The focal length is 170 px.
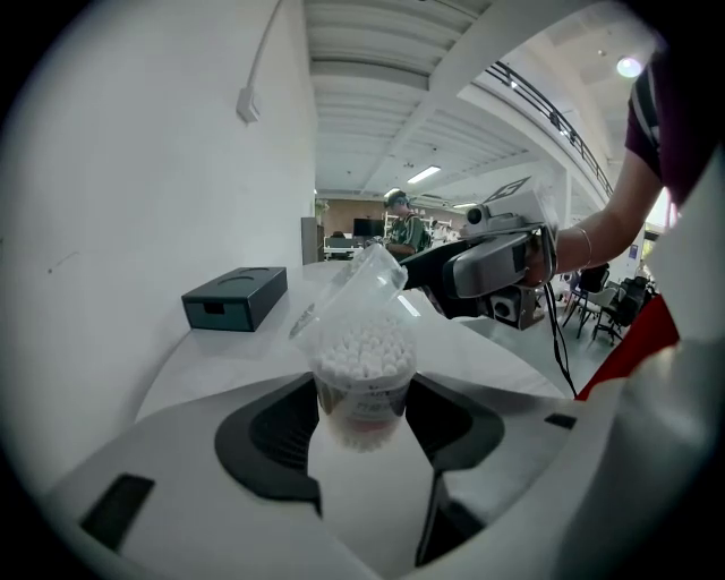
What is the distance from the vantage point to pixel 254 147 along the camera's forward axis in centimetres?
43.8

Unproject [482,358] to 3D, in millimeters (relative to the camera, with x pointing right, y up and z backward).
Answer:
(198, -112, -234)

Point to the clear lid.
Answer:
[360,278]

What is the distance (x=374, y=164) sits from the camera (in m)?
3.135

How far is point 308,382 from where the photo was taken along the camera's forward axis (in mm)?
76

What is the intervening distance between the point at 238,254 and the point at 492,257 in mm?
578

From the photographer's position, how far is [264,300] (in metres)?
0.325

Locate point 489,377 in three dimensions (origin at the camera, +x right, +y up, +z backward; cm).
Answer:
(18.5, -12.6, -19.5)

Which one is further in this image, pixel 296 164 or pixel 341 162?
pixel 341 162

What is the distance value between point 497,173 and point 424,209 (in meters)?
1.899

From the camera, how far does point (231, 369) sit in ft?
0.624

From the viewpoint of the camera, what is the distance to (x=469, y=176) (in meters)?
2.881

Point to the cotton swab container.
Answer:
(363, 375)

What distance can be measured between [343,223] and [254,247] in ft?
12.437

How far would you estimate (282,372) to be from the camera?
0.667 ft

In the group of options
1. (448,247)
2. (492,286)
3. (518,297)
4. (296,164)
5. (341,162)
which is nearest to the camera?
(492,286)

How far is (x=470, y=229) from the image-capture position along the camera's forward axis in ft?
0.549

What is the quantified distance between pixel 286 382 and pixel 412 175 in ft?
14.503

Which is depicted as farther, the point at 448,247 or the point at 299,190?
the point at 299,190
